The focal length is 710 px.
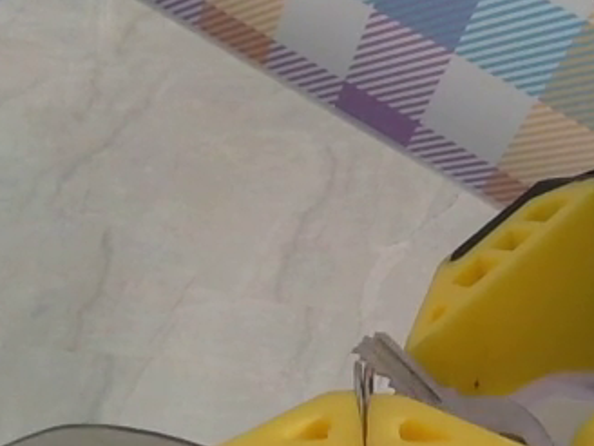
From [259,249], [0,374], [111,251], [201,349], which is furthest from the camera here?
[259,249]

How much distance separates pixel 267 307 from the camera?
19.75 inches

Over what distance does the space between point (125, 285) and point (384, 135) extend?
1.138 ft

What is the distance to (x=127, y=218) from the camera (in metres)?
0.523

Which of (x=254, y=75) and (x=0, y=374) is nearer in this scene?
(x=0, y=374)

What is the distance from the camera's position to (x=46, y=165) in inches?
21.02

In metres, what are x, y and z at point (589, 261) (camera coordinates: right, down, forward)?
(0.064, 0.009, 0.152)

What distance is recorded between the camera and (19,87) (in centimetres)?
57.8

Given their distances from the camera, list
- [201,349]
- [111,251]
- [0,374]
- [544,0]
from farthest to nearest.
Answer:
[544,0], [111,251], [201,349], [0,374]

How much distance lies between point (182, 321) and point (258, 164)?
0.538 feet

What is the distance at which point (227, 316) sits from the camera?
490mm

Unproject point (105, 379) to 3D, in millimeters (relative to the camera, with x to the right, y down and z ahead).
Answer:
(-112, 92, 441)

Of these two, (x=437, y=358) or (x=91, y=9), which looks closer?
(x=437, y=358)

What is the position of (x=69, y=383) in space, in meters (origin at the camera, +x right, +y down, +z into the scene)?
(-0.131, 0.092, 0.435)

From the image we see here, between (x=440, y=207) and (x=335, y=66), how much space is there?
19.8 centimetres

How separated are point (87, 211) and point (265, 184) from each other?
13.8cm

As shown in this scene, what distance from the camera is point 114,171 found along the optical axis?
548mm

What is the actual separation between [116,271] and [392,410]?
42.7 centimetres

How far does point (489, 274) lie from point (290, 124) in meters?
0.499

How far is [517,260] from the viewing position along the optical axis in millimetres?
146

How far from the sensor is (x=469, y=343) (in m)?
0.142

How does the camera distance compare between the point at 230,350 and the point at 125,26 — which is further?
the point at 125,26

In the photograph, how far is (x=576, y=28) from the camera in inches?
22.47
